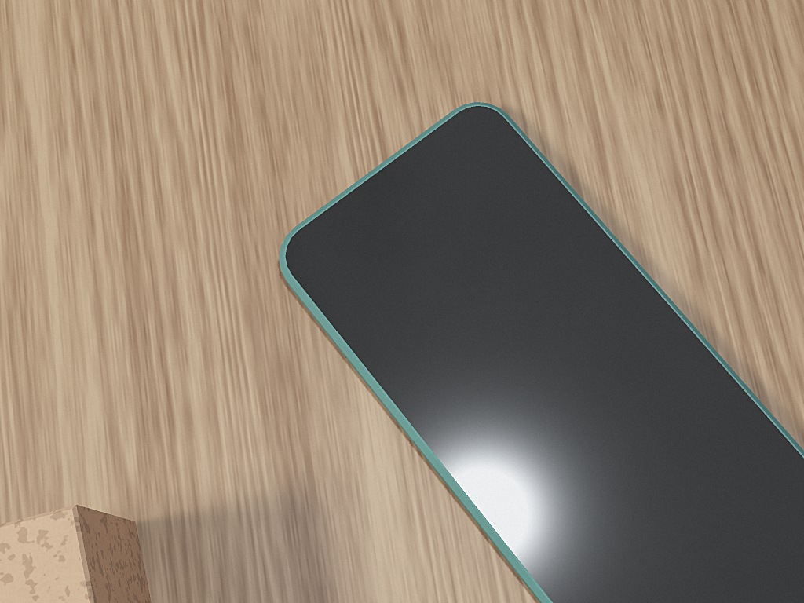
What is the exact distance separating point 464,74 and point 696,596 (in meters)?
0.157

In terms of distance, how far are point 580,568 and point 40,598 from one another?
13.0cm

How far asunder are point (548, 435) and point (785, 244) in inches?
3.46

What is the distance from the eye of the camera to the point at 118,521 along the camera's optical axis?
0.277 metres

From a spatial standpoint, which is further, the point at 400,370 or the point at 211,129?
the point at 211,129

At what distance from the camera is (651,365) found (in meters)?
0.297

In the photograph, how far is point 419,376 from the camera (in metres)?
0.297

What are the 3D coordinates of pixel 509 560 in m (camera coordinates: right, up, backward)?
(0.027, -0.066, -0.286)

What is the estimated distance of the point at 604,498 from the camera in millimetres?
288

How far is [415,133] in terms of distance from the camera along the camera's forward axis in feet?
1.060

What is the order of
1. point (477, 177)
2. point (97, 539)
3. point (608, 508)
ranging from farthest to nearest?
1. point (477, 177)
2. point (608, 508)
3. point (97, 539)

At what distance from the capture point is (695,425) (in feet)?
0.961

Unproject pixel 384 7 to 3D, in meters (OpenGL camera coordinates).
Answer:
(-0.005, 0.087, -0.334)

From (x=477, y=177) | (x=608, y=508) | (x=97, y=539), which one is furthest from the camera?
(x=477, y=177)

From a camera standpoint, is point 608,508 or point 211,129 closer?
point 608,508

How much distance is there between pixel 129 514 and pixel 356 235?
95 mm

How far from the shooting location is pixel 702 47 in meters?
0.330

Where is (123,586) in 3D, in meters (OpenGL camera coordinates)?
(-0.065, -0.067, -0.265)

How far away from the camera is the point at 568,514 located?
28.7 centimetres

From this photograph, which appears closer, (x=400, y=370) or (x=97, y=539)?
(x=97, y=539)

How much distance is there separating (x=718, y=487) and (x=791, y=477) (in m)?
0.019

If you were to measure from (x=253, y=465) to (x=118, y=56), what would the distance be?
127mm

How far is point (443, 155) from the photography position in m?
0.313
